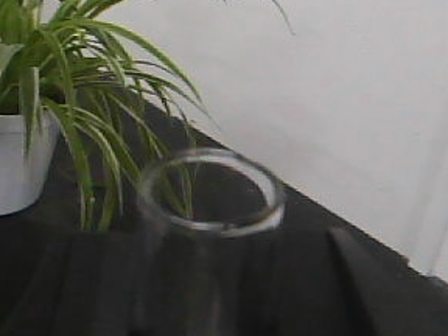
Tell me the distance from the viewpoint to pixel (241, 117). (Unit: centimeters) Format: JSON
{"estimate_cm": 106.5}
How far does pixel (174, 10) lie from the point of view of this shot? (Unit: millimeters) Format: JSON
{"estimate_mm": 1110}
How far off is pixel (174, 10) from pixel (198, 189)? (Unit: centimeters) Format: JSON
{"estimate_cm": 102.8}
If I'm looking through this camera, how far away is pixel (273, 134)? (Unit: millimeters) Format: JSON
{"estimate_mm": 1034}
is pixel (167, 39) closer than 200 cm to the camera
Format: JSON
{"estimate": true}
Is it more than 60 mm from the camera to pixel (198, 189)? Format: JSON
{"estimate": true}
